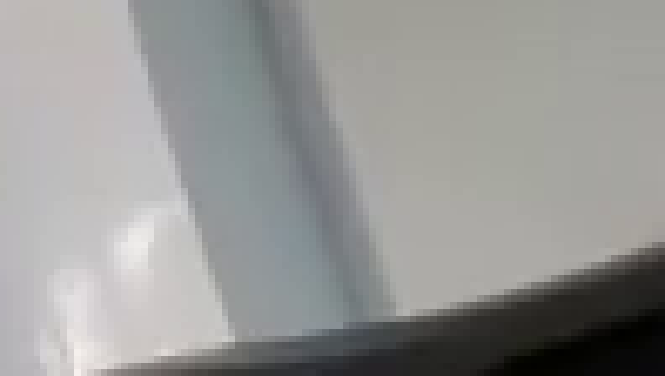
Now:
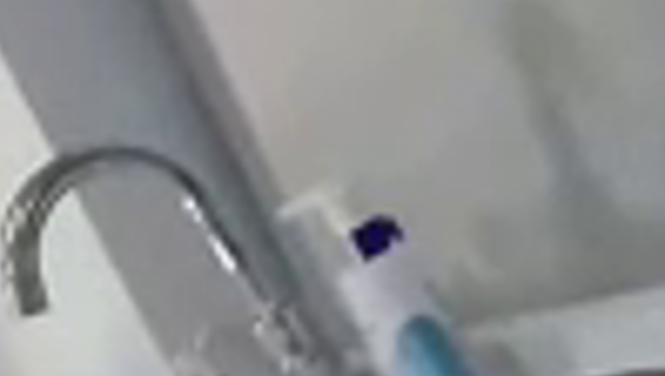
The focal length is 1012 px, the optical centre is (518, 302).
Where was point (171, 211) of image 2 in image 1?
out of view
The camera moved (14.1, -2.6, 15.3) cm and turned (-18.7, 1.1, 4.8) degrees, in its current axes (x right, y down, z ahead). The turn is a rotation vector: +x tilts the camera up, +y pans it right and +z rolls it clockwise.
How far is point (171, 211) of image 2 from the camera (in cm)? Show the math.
Same point in image 1: out of view, so can't triangulate
Depth ≈ 93.5 cm
